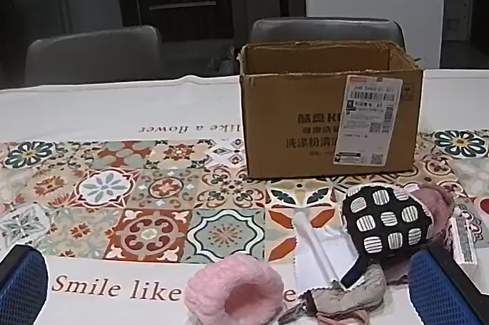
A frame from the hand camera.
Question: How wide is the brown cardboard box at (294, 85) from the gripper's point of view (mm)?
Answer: 232mm

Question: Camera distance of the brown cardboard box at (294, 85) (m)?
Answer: 0.530m

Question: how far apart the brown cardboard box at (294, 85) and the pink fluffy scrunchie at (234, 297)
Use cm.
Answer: 27.2cm

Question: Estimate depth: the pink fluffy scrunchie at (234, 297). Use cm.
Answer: 36.0cm

